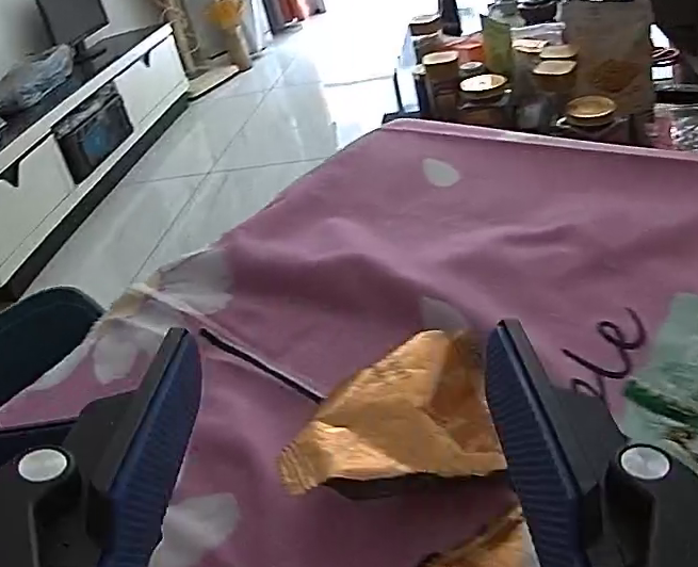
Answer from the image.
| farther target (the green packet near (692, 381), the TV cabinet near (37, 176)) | The TV cabinet. |
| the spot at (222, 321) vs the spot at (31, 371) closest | The spot at (222, 321). |
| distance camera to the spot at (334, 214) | 394 millimetres. |
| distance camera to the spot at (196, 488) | 253 millimetres. |
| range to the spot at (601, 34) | 952 millimetres. |
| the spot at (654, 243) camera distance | 304 millimetres. |
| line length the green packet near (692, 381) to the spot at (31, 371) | 474 millimetres. |
